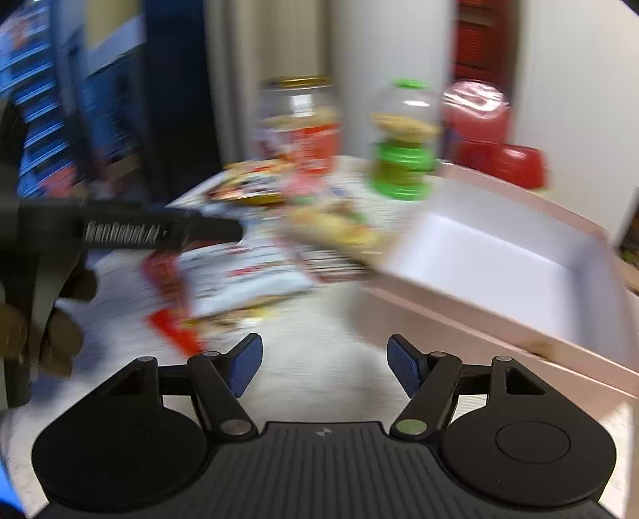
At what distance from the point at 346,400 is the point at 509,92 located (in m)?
0.917

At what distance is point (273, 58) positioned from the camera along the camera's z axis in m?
0.532

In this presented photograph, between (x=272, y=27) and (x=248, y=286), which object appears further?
(x=272, y=27)

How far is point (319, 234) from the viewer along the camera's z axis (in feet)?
0.836

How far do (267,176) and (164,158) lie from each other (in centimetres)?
73.0

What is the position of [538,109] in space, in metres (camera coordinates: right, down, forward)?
(0.581, -0.421, 0.549)

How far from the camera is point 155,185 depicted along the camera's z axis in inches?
34.81

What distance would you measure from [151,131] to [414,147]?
826mm

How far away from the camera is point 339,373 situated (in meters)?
0.180

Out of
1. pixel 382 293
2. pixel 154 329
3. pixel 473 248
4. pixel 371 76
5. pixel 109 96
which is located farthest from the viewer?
pixel 109 96

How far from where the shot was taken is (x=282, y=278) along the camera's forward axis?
0.233 m

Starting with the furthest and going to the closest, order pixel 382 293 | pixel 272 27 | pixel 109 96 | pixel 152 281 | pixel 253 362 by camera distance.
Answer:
pixel 109 96
pixel 272 27
pixel 152 281
pixel 382 293
pixel 253 362

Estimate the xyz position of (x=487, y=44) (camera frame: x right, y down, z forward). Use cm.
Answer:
(59.1, -79.0, 70.7)

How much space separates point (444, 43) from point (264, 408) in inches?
32.82

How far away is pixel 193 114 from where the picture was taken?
0.674 m

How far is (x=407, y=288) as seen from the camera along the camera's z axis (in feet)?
0.537

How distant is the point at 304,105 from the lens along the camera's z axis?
0.354 metres

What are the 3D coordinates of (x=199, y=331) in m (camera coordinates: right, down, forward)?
(-0.090, 0.047, 0.206)

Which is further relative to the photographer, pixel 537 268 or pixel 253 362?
pixel 537 268

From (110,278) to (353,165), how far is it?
372 millimetres

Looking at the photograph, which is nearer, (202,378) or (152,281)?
(202,378)

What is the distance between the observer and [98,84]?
2.533 feet

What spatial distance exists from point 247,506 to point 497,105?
911 millimetres
